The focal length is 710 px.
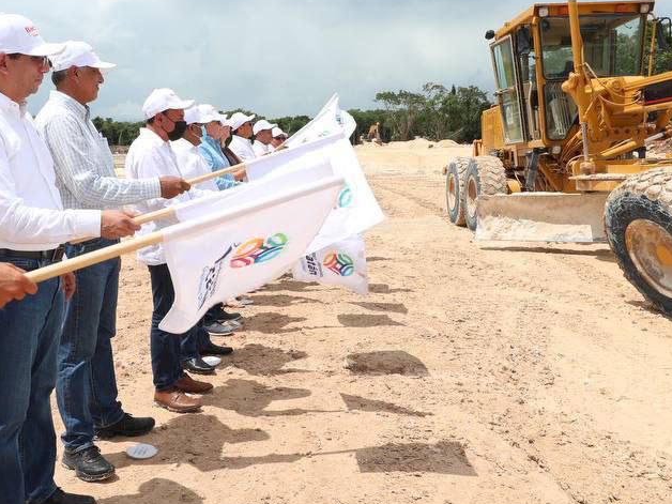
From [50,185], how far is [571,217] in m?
7.66

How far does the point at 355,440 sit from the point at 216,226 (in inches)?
71.3

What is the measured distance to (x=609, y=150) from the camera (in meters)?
9.09

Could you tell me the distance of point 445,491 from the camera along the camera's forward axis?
341 centimetres

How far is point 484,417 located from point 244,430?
1.38 metres

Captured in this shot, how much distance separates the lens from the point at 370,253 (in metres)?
9.79

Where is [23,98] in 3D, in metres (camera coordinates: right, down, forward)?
(-1.26, -0.61, 2.71)

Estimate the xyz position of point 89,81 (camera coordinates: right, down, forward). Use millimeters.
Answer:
(-1224, -842, 3366)

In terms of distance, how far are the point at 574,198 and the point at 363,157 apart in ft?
85.9

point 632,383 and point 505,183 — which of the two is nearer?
point 632,383

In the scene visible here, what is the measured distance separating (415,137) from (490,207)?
50.5 meters

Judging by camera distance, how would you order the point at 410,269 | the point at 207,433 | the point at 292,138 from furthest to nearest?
the point at 410,269
the point at 292,138
the point at 207,433

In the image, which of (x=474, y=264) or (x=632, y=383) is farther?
(x=474, y=264)

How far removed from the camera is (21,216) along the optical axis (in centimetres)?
242

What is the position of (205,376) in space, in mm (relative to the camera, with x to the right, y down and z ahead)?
(-946, 884, 5153)

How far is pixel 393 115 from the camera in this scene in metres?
61.3

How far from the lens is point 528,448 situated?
3.91m

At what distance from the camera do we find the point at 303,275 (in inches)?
215

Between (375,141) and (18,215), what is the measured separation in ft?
158

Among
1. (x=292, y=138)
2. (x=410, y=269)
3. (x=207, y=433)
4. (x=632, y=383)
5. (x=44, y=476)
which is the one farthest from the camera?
(x=410, y=269)

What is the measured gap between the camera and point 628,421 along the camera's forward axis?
14.2 feet

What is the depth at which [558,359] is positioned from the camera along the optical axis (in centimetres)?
534

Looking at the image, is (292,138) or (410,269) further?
(410,269)
